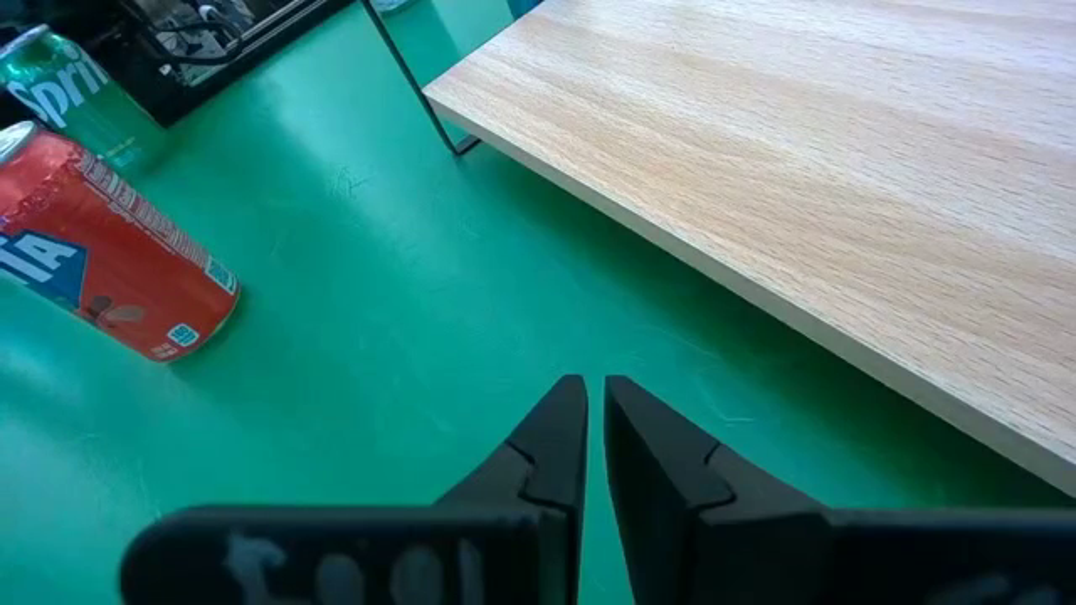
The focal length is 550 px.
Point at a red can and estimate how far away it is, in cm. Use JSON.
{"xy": [94, 249], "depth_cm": 24.8}
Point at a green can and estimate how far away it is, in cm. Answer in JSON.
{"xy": [54, 78], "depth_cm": 44.1}
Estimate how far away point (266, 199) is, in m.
0.39
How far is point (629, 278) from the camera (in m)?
0.23
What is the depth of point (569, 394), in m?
0.10
